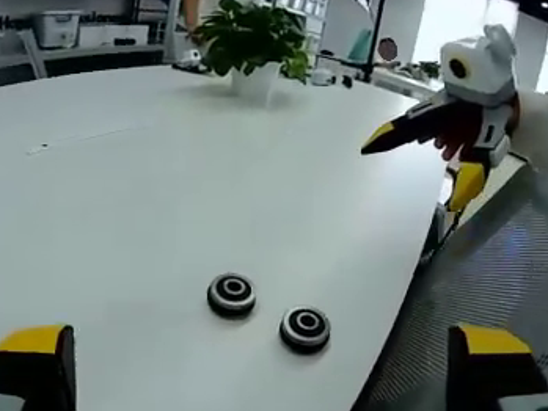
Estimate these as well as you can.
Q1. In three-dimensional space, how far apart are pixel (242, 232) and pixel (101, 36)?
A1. approximately 98.2in

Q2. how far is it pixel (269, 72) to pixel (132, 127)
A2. approximately 18.8in

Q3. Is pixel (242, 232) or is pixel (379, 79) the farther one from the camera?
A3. pixel (379, 79)

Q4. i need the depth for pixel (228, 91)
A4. approximately 40.2in

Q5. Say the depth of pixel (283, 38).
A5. approximately 34.0in

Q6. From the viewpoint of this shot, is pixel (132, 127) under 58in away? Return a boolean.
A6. true

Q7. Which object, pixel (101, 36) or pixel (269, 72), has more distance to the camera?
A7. pixel (101, 36)

